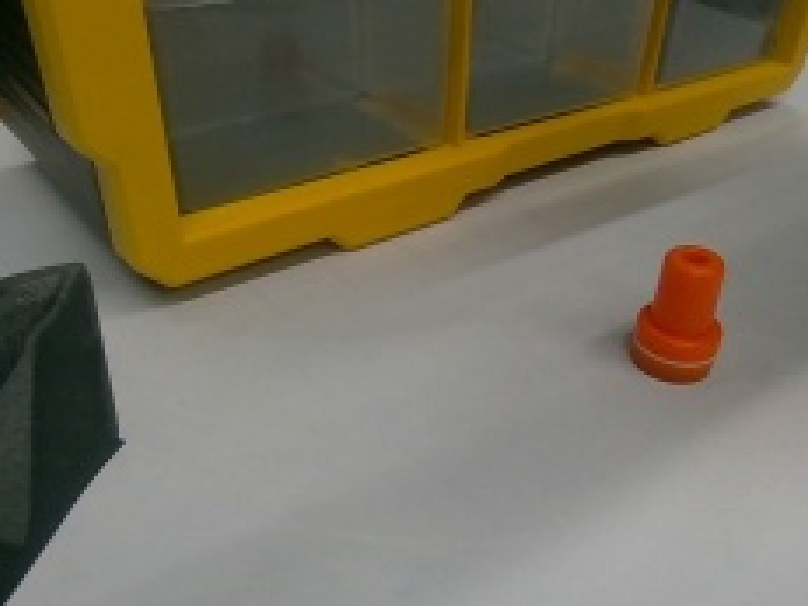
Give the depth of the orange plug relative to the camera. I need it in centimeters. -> 22.7
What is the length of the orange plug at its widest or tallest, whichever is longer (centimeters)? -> 4.1
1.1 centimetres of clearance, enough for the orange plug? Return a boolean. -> False
